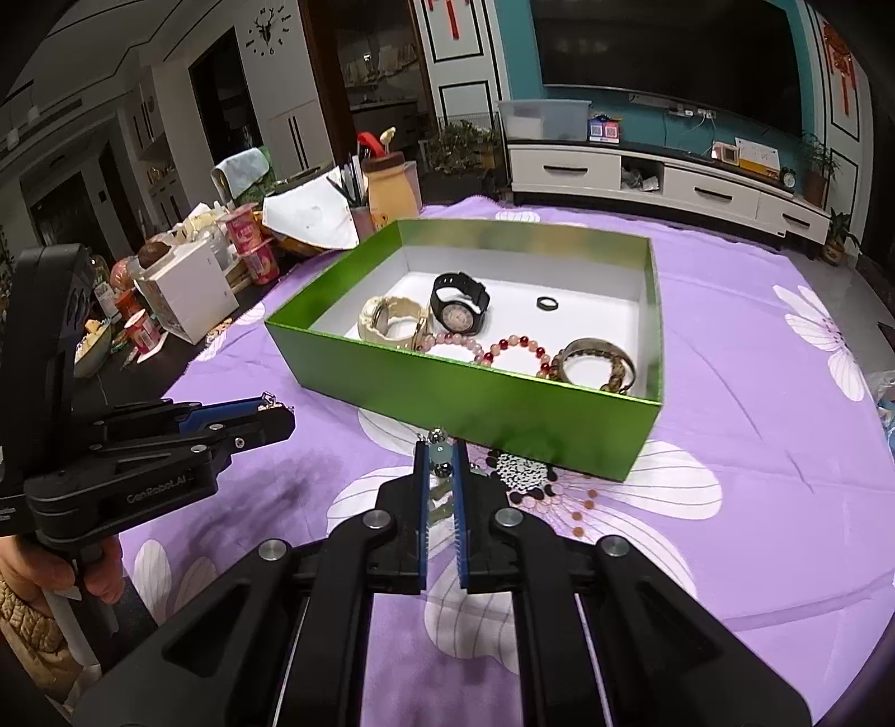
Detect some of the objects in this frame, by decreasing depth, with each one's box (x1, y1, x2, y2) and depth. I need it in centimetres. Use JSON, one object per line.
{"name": "white box", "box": [504, 116, 544, 140], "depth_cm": 145.9}
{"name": "clear plastic bin", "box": [498, 99, 590, 141], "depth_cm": 139.4}
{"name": "white box", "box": [135, 243, 238, 344], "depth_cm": 37.2}
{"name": "black wristwatch", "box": [430, 272, 490, 334], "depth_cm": 29.5}
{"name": "beige wristwatch", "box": [357, 296, 429, 350], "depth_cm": 29.3}
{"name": "brown bangle", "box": [548, 338, 636, 394], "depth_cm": 24.4}
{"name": "green box", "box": [267, 219, 662, 481], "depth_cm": 16.2}

